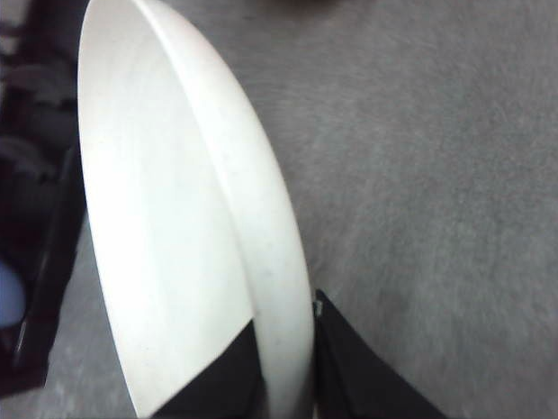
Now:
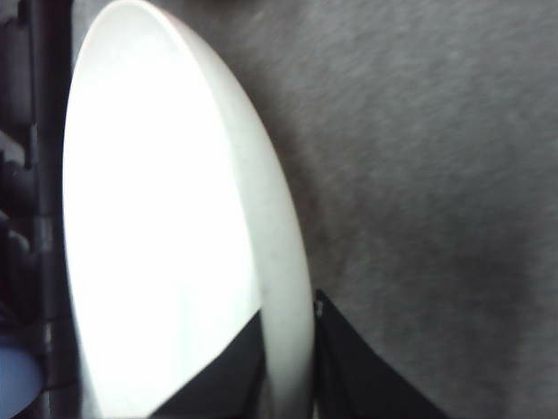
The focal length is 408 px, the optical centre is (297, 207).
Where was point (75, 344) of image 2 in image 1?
[61, 282]
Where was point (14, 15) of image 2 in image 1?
out of view
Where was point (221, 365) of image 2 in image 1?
on the gripper
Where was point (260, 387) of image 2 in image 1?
on the gripper
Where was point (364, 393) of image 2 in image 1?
on the gripper
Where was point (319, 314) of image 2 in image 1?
on the gripper
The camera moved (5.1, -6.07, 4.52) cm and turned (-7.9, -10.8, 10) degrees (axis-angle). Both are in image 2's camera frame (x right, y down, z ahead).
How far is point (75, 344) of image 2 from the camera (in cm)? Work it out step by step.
Same point in image 1: (61, 282)
Lens distortion: small
With the camera's turn undone = (61, 282) rotated by (7.9, 10.8, -10) degrees = (168, 251)
Parallax in x = 168 - 75 = 93 px
Pixels from centre = 168 - 297 = -129 px
Depth = (focal length · move right - pixels from centre · move ahead) / parallax = (408 · 5.1 - (-129) · 4.52) / 93 = (2080.8 - (-583.08)) / 93 = 2663.88 / 93 = 28.6 cm
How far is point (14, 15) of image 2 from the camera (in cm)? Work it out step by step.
Same point in image 1: out of view, so can't triangulate
Depth by eye ≈ 22.9 cm
